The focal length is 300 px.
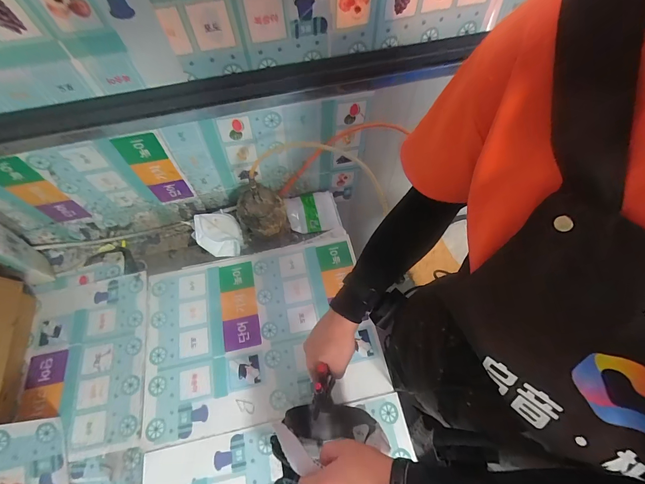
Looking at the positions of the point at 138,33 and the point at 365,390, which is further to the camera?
the point at 365,390

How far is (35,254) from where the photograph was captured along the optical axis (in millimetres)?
788

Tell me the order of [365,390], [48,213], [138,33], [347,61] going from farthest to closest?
[48,213], [365,390], [347,61], [138,33]

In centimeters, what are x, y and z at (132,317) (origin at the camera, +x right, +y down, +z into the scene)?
(-46.6, 18.5, 74.7)

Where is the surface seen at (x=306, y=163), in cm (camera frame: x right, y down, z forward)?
(-4.2, -20.3, 78.3)

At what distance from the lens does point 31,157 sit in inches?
23.81

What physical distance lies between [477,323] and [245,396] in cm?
53.6

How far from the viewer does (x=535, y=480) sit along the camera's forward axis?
31.0 centimetres

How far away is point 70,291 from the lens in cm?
77.6

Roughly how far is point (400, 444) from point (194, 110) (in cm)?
78.4

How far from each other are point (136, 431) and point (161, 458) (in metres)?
0.084

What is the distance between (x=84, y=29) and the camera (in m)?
0.449

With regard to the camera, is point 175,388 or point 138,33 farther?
point 175,388

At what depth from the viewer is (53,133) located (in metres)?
0.574

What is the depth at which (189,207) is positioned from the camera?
83.2cm

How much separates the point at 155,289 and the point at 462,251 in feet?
3.477

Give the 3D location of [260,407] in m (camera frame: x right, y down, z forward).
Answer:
(-0.133, 0.356, 0.654)

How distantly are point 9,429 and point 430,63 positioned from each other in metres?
1.087

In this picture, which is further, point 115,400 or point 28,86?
point 115,400

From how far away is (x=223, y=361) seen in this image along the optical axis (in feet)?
2.285

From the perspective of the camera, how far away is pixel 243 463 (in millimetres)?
608

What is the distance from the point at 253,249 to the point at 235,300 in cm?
14.9

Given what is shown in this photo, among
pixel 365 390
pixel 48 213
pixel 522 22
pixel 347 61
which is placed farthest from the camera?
pixel 48 213
